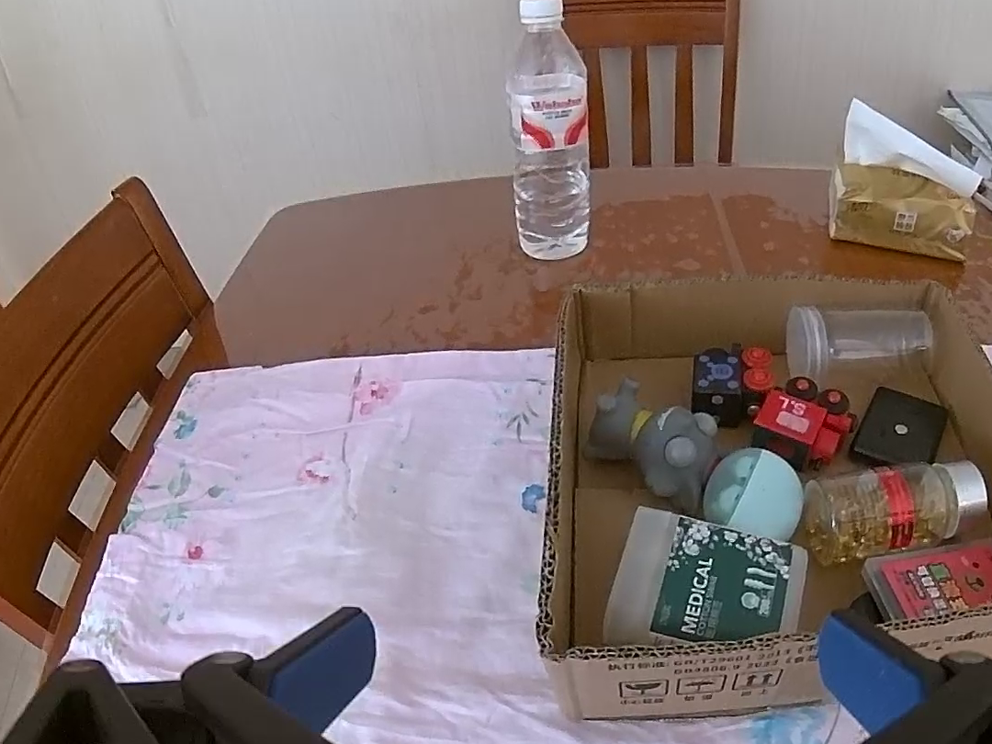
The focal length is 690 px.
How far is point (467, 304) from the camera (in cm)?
52.6
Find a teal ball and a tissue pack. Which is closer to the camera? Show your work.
Teal ball: at (753, 489), depth ≈ 33.3 cm
Tissue pack: at (900, 204), depth ≈ 52.1 cm
Depths: 33.3 < 52.1
Closer to the camera: teal ball
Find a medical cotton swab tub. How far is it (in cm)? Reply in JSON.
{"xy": [707, 590], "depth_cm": 28.6}
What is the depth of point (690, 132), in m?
1.175
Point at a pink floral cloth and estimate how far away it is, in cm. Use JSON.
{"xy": [331, 479], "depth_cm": 40.4}
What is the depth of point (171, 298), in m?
0.539
